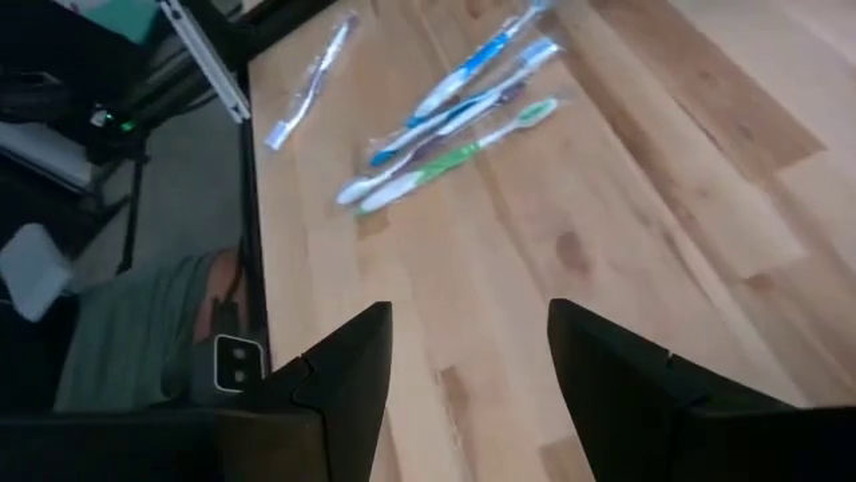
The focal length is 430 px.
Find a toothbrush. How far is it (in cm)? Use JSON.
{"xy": [537, 113], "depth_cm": 33.7}
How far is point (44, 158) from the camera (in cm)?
232.1
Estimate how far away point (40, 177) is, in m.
2.27
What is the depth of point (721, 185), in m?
0.26
